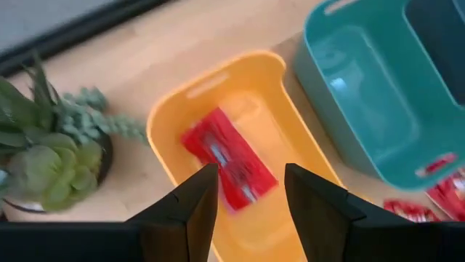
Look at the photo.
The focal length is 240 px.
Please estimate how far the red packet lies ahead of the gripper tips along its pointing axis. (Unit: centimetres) 14.1
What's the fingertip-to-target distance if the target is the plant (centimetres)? 18.9
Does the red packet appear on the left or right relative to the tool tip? left
